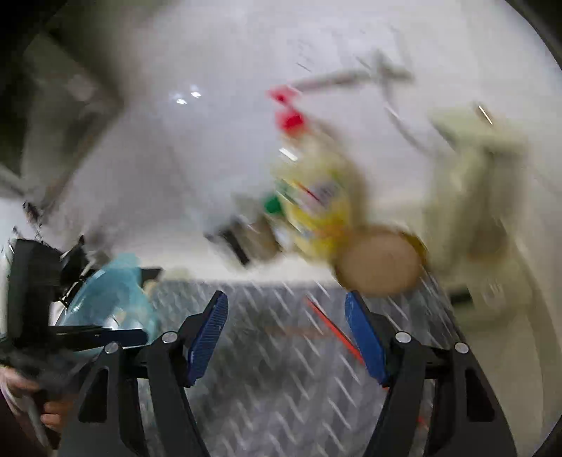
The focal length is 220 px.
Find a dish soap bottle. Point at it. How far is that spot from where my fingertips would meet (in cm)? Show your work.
Where the fingertips would meet: pixel (288, 298), depth ~ 12.9 cm
Dish soap bottle: pixel (311, 186), depth ~ 26.7 cm
Forward = object depth - fingertip depth = 26.7 - 12.9 = 13.8 cm
Right of the fingertips ~ 3.0 cm
Down from the fingertips ~ -10.3 cm
Straight-line distance = sqrt(forward**2 + right**2 + down**2) = sqrt(13.8**2 + 3.0**2 + (-10.3)**2) = 17.5 cm
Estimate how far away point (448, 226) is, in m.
0.153
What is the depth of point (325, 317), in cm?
27.1
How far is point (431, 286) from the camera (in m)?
0.236
